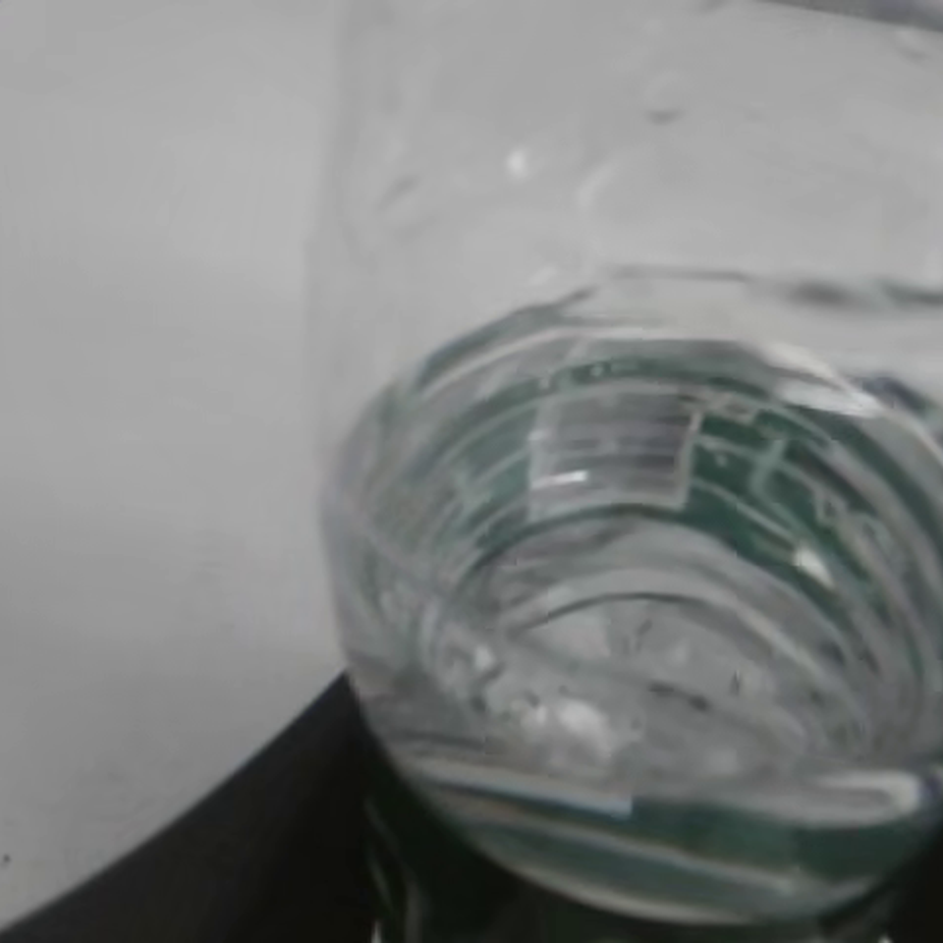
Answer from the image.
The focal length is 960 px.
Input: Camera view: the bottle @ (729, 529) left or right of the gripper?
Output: right
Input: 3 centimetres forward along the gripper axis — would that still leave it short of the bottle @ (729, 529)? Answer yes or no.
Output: Yes.
